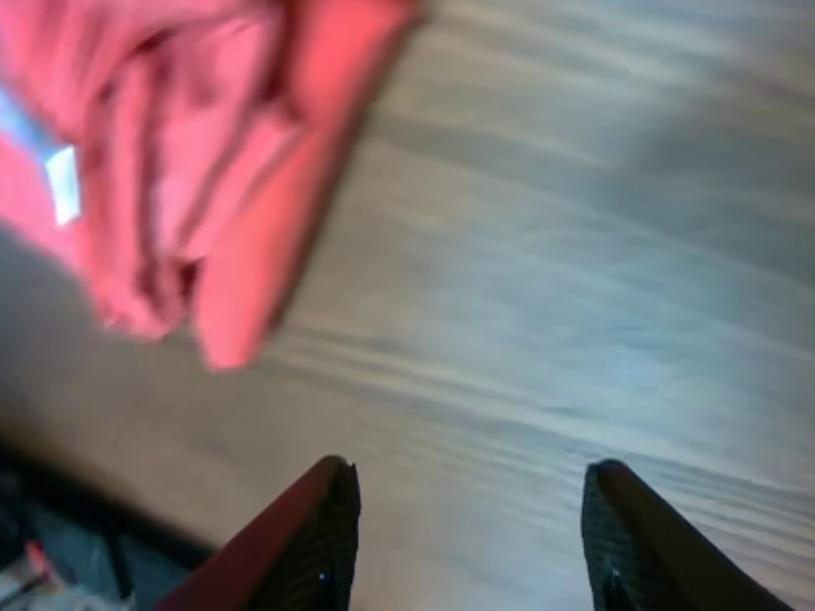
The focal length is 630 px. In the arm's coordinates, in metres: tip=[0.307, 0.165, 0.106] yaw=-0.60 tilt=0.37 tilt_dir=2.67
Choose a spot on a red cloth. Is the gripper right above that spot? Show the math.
Red cloth: pixel (185, 35)
Spot straight below the gripper: (607, 214)
Gap right in the picture ≈ -0.110 m
Gap up in the picture ≈ 0.052 m
Picture right, in the arm's axes = (cos(yaw), sin(yaw)) = (cos(-0.60), sin(-0.60)) = (0.825, -0.565)
Picture up, in the arm's axes = (-sin(yaw), cos(yaw)) = (0.565, 0.825)
Move = gap right × picture right + gap up × picture up = -0.110 × (0.825, -0.565) + 0.052 × (0.565, 0.825) = (-0.061, 0.105) m
Goal = tip + move = (0.307, 0.165) + (-0.061, 0.105) = (0.246, 0.270) m
Length of the move = √((-0.061)² + 0.105²) = 0.121 m
Lined up (within 0.02 m)? 0.121 ≥ 0.02, so no
